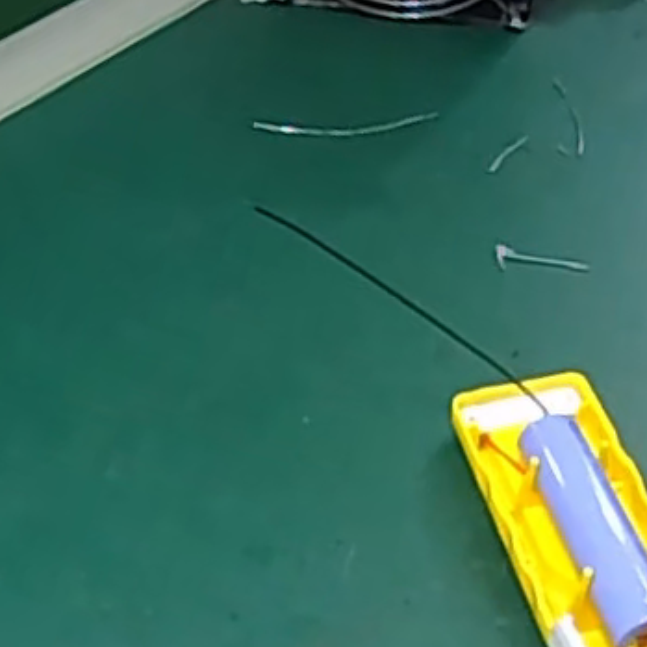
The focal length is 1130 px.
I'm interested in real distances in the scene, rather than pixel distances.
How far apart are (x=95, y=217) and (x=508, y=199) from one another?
0.500ft

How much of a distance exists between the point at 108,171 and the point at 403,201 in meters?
0.111

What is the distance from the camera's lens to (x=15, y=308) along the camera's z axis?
0.383 metres

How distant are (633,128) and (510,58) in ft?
0.211

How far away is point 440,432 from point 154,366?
0.310ft

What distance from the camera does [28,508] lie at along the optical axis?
331mm

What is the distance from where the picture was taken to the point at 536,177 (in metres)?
0.432

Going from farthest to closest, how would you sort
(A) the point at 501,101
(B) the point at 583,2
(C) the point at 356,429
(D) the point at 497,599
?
(B) the point at 583,2 > (A) the point at 501,101 > (C) the point at 356,429 > (D) the point at 497,599

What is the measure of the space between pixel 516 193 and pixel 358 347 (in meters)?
0.098

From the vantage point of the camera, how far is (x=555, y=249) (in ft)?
1.321

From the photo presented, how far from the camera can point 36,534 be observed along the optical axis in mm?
325

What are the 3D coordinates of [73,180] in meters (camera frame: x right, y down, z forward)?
(-0.093, -0.053, 0.419)

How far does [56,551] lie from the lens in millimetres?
322

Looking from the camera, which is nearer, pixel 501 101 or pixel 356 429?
pixel 356 429

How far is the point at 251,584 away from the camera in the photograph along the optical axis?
31.8 centimetres

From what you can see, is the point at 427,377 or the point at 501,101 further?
the point at 501,101

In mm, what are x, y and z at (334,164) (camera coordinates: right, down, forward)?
(4, -62, 433)

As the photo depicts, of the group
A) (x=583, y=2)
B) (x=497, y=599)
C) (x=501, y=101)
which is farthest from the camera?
(x=583, y=2)

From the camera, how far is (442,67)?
1.557ft

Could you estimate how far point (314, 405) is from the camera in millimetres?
358

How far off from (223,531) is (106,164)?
0.528 ft

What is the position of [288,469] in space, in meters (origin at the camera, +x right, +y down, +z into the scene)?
(-0.010, 0.043, 0.344)
